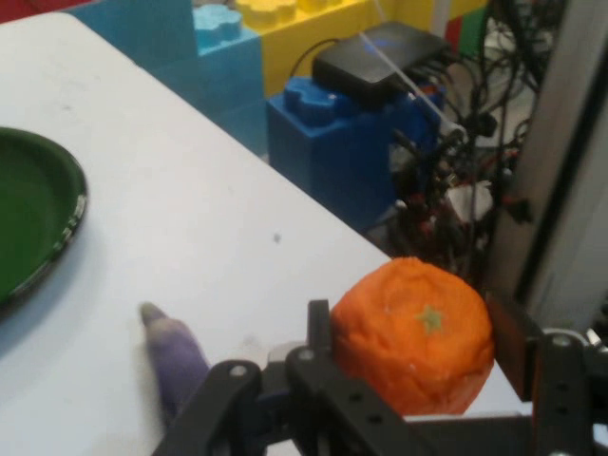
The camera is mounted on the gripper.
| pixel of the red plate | not in view |
| the green plate camera range | 39.4 cm |
| eggplant position in the image | x=174, y=356 |
| estimated depth of the point at x=463, y=424 | 11.2 cm |
| tangerine position in the image | x=415, y=332 |
